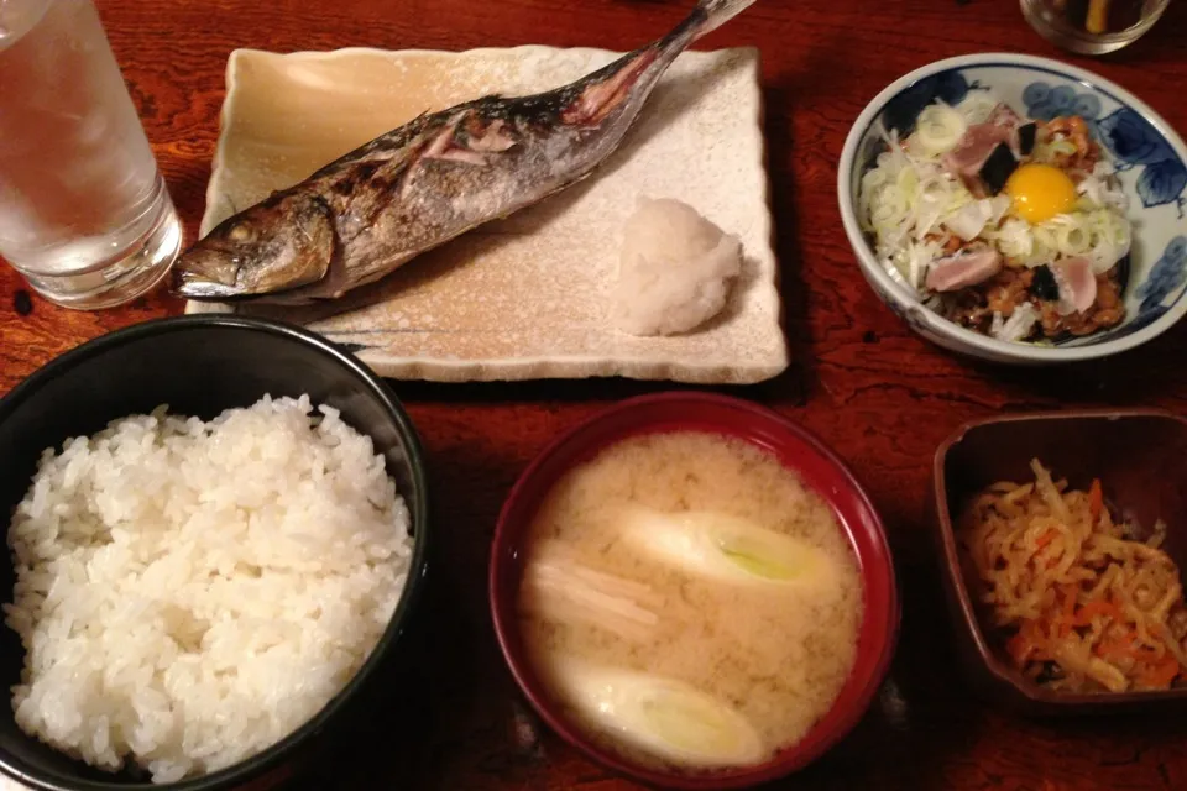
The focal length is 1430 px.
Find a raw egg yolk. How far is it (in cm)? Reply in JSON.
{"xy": [1040, 192], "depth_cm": 51.0}
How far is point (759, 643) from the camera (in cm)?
41.3
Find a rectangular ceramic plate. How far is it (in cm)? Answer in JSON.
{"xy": [533, 249], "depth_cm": 52.0}
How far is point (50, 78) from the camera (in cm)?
45.3
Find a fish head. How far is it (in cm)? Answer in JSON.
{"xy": [260, 251], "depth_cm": 49.6}
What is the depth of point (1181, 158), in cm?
50.1
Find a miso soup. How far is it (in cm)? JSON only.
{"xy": [690, 602], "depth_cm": 41.9}
